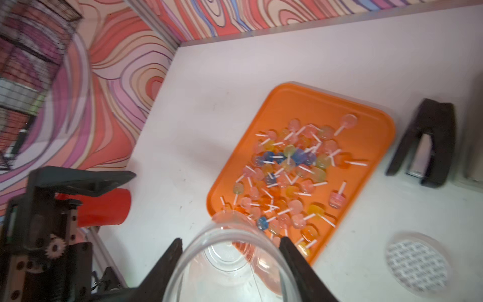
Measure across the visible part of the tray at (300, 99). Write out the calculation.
Physical size ≈ 22.5 cm
Opposite edges: (245, 133), (354, 200)
Apparent size = √((354 − 245)² + (200 − 133)²) = 128 px
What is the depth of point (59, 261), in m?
0.16
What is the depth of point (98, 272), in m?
0.51
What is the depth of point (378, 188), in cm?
24.2
